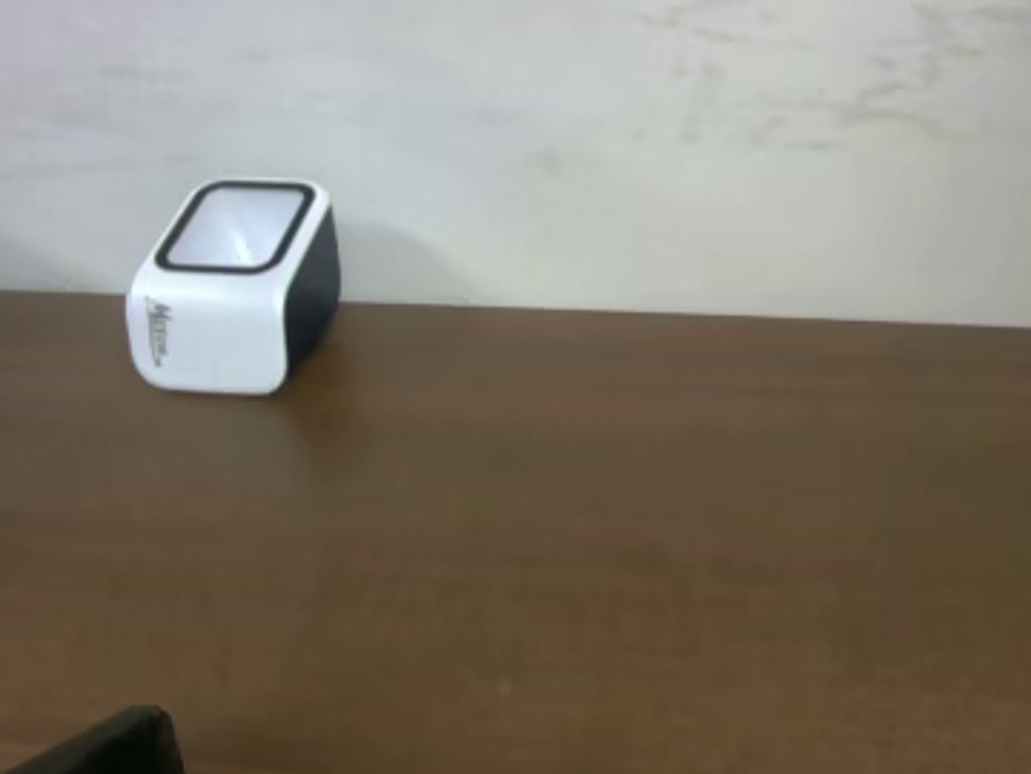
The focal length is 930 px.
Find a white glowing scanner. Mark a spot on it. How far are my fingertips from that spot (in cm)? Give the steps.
Where the fingertips would meet: at (625, 759), depth ≈ 9.5 cm
White glowing scanner: at (239, 282), depth ≈ 49.9 cm
Ahead = object depth − fingertip depth = 49.9 − 9.5 = 40.4 cm
Right of the fingertips ≈ -20.9 cm
Down from the fingertips ≈ -10.8 cm
Straight-line distance = √(ahead² + right² + down²) = √(40.4² + (-20.9)² + (-10.8)²) = 46.8 cm
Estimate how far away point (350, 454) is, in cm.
47.0
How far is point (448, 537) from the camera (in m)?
0.411
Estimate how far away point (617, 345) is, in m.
0.585
